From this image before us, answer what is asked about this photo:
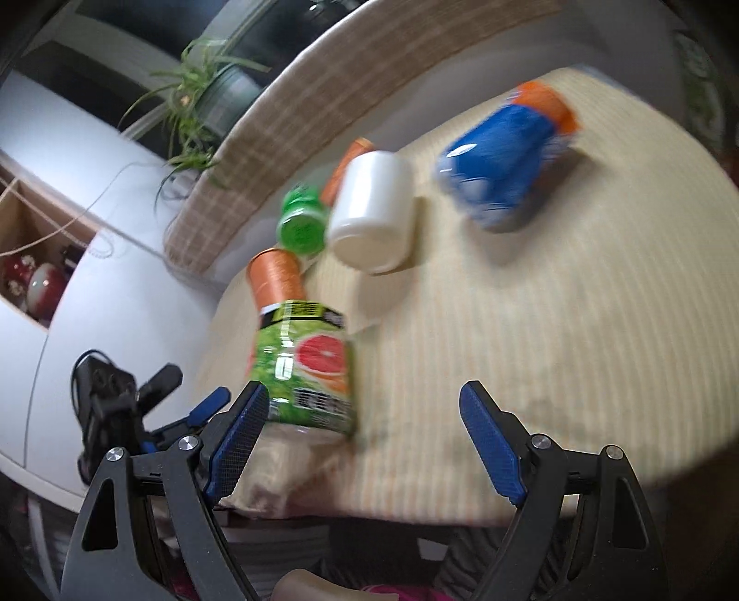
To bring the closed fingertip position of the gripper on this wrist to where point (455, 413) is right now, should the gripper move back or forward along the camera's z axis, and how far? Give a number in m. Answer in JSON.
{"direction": "forward", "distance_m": 0.034}

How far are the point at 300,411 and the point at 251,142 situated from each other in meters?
0.416

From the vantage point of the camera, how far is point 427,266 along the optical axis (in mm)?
233

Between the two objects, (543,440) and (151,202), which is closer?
(543,440)

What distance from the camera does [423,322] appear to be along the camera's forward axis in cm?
21.1

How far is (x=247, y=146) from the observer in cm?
38.2

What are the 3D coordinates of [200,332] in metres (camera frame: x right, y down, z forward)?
(-0.421, 0.066, 0.642)

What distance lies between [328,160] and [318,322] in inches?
12.80

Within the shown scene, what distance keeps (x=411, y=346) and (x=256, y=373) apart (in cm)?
11.5

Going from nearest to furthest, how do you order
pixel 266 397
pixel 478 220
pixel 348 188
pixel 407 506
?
pixel 266 397
pixel 407 506
pixel 478 220
pixel 348 188

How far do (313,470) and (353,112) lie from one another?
0.445m

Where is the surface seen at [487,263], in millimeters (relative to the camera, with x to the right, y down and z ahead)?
(90, -32, 193)

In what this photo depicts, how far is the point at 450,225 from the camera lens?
233 millimetres

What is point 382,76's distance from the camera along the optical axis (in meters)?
0.293

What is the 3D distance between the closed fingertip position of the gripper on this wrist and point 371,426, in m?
0.090

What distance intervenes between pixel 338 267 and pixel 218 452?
0.888 ft

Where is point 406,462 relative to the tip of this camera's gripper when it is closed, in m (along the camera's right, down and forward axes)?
(0.027, 0.068, 0.039)

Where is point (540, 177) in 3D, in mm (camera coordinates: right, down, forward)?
(146, -107, 184)

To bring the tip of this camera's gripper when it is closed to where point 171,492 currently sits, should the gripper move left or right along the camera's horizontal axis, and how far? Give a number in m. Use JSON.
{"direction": "left", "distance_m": 0.050}

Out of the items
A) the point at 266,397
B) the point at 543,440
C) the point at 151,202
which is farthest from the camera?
the point at 151,202

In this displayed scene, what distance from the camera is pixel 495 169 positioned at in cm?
15.6

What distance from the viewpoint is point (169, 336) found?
57.2 centimetres

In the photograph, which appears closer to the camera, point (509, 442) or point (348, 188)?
point (509, 442)

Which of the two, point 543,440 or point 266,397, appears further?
point 266,397

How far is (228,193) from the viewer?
461mm

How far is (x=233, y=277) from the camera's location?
0.681 meters

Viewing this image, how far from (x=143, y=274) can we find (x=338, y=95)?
611 millimetres
